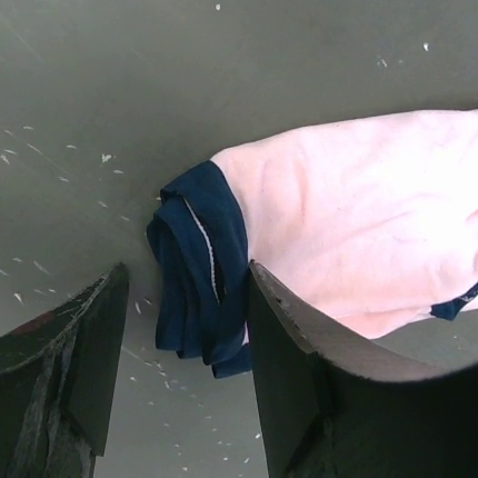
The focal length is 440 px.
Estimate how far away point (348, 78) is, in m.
0.142
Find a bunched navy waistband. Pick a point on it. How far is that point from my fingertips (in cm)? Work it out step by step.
Where the fingertips would meet: at (184, 274), depth ≈ 14.9 cm
Bunched navy waistband: at (198, 278), depth ≈ 13.1 cm
Forward = object depth − fingertip depth = 13.1 − 14.9 = -1.8 cm
Right of the fingertips ≈ 0.5 cm
Down from the fingertips ≈ -0.1 cm
Distance = √(forward² + right² + down²) = √((-1.8)² + 0.5² + (-0.1)²) = 1.9 cm
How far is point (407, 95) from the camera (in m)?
0.149
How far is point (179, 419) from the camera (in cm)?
18.5
